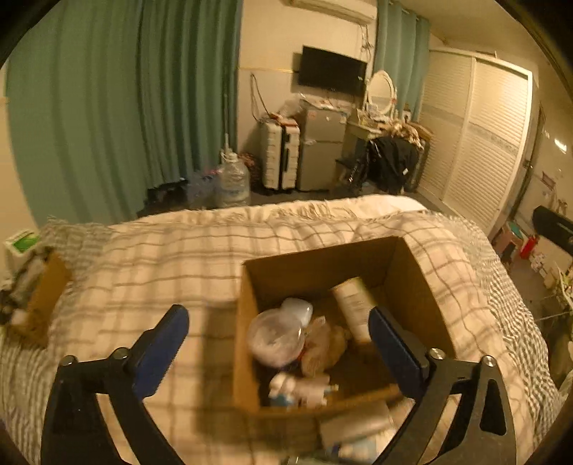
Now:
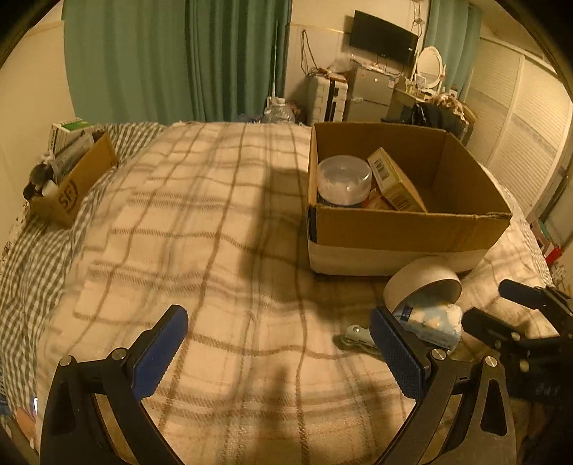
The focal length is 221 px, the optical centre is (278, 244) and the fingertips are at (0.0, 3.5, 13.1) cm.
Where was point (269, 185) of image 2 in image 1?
[209, 332]
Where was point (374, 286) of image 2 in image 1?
[317, 420]
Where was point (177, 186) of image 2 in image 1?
[126, 343]
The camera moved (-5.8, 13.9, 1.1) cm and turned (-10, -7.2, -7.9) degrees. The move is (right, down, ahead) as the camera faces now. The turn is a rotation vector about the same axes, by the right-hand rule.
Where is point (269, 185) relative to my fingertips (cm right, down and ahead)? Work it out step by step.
Same point in image 1: (209, 332)
Lens distortion: too large to triangulate
Depth ≈ 29.0 cm
Right of the camera ≈ -1.2 cm
Down from the camera ≈ -8.1 cm
From the fingertips = (right, down, depth) − fingertips = (-1.2, -8.1, 29.0) − (0.0, 3.5, 13.1) = (-1.2, -11.6, 15.9) cm
Is that point where the fingertips would close? no
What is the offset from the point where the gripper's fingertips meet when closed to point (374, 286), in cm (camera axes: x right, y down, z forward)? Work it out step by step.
Same point in image 1: (317, 420)
Lens distortion: too large to triangulate
Depth ≈ 22.5 cm
Right of the camera ≈ 10.6 cm
Down from the camera ≈ 4.6 cm
From the fingertips = (right, down, depth) − fingertips = (10.6, 4.6, 22.5) − (0.0, 3.5, 13.1) = (10.6, 1.1, 9.4) cm
Is that point where the fingertips would close? no
